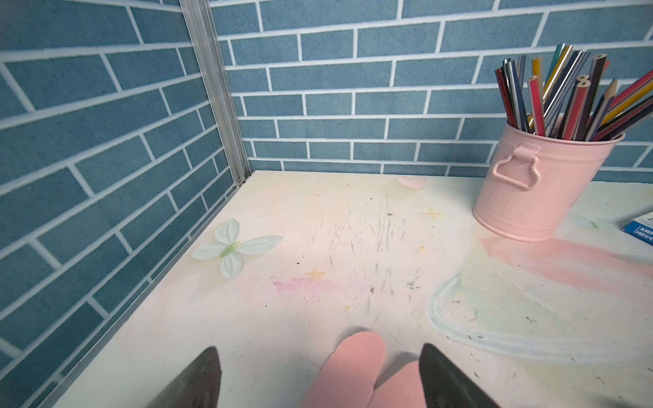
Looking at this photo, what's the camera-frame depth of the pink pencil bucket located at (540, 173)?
Roughly 0.243 metres.

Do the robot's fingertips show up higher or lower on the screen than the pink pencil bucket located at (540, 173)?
In the frame, the robot's fingertips appear lower than the pink pencil bucket located at (540, 173).

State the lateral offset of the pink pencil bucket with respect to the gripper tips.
Maybe 0.240 metres to the right.

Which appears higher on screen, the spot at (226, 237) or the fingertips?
In the 2D image, the spot at (226, 237) appears higher than the fingertips.

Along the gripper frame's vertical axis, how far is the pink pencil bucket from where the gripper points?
Approximately 0.023 metres up.

